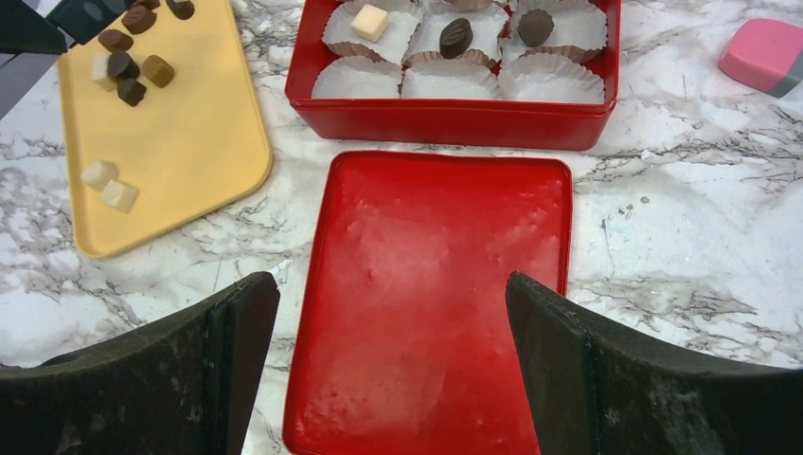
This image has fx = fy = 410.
Which half of the frame is the better place to drop a tool that must not touch the tray seen at <185, 146>, right or left?
Answer: Right.
Mirror this picture across its horizontal midline: is the tray seen at <185, 146> now left or right of centre?
Answer: Left.
If the left side of the image is trimmed away right up to the gripper, is the pink eraser removed?
Answer: No.
Wedging a spacer between the cream cube seen at <121, 193> and the pink eraser, should it be placed just left or right of the cream cube seen at <121, 193> in the image?
Answer: Right.
